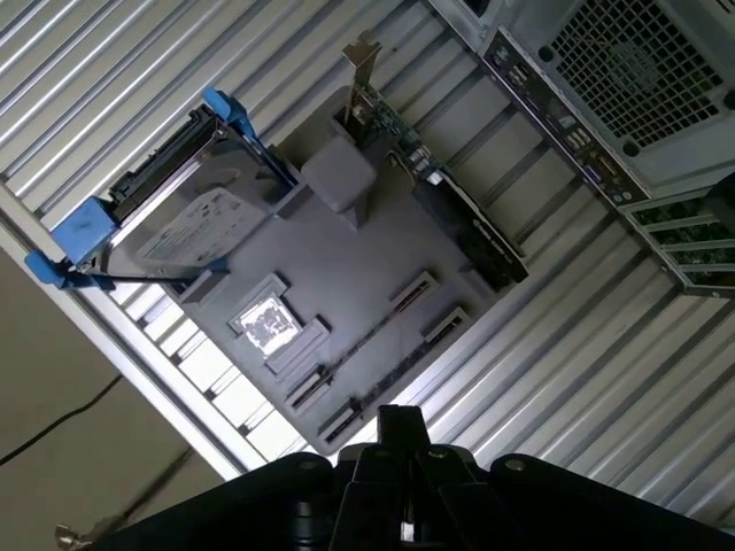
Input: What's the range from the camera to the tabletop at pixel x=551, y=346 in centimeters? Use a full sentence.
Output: The tabletop at pixel x=551, y=346 sits 36.4 centimeters from the camera.
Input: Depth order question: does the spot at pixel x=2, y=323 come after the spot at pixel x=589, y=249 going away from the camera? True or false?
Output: true
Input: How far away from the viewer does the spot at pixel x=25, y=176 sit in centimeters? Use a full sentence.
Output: In this image, the depth of the spot at pixel x=25, y=176 is roughly 35.8 centimeters.
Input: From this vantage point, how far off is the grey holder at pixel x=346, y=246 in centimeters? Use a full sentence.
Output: The distance between the lens and the grey holder at pixel x=346, y=246 is 35.2 centimeters.
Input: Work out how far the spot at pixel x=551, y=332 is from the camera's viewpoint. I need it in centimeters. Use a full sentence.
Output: From the viewpoint of this photo, the spot at pixel x=551, y=332 is 36.3 centimeters away.
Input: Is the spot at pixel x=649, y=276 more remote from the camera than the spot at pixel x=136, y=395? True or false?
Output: false
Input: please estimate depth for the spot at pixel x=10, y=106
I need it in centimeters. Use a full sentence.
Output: Relative to the camera, the spot at pixel x=10, y=106 sits at a depth of 35.7 centimeters.
